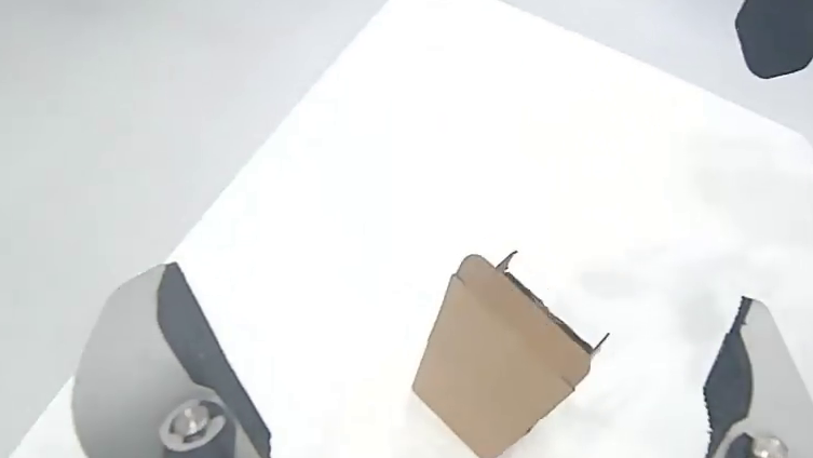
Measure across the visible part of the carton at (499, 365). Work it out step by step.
True size ≈ 7.9 cm
Edges: (442, 302), (546, 415)
Size in the image = √((546 - 442)² + (415 - 302)²) = 154 px
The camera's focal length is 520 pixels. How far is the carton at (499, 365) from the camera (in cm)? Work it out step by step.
Distance from the camera = focal length · true size / size in the image = 520 · 7.9 / 154 = 26.7 cm
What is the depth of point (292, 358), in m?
0.373
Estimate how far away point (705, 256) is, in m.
0.531
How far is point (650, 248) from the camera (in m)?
0.517
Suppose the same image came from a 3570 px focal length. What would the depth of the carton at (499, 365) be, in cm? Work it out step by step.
Distance from the camera = focal length · true size / size in the image = 3570 · 7.9 / 154 = 183.1 cm
